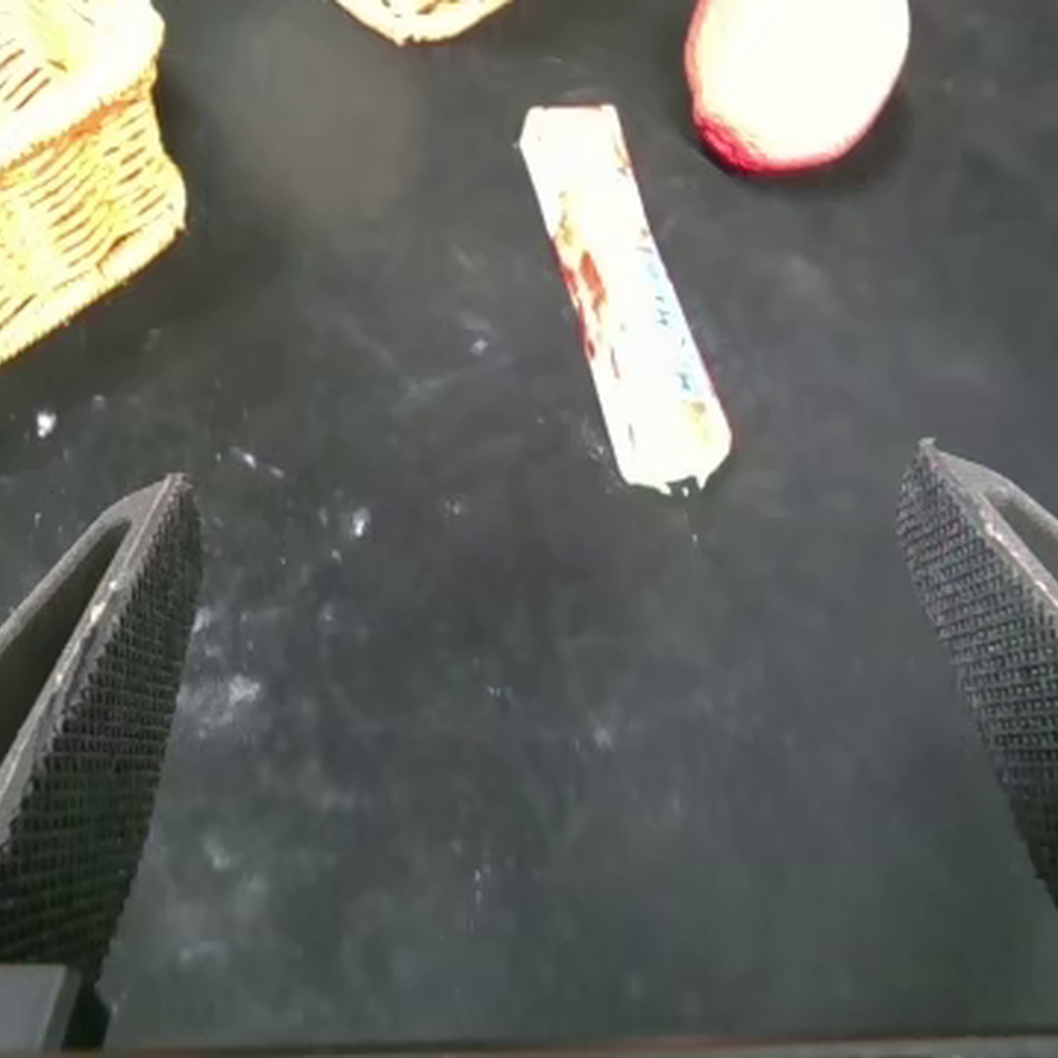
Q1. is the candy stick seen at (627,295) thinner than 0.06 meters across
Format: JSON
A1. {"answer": true}

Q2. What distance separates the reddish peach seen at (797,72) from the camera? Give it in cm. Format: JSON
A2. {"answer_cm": 28.6}

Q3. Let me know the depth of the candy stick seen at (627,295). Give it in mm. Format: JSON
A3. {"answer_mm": 279}

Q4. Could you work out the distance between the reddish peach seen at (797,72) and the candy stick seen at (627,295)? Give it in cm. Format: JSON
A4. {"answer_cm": 8.8}

